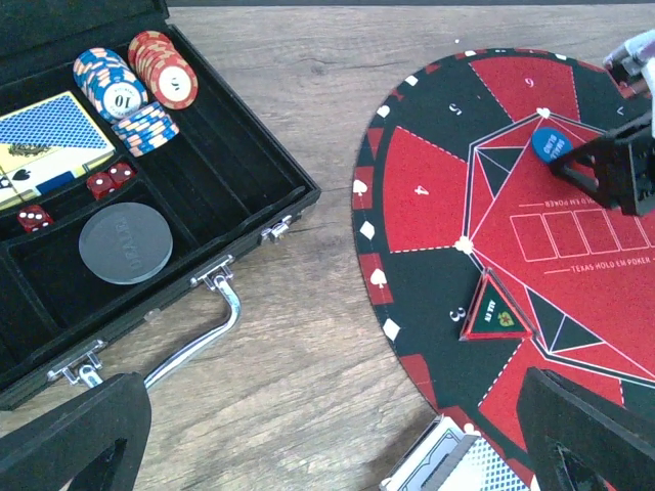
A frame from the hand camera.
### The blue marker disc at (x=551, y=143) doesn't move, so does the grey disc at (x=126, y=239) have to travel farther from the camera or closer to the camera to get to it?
Farther

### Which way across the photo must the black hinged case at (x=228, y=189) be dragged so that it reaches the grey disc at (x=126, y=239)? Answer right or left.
Left

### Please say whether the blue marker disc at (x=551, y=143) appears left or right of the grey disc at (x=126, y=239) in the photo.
Right

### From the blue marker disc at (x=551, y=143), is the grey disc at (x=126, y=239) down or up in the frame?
Down

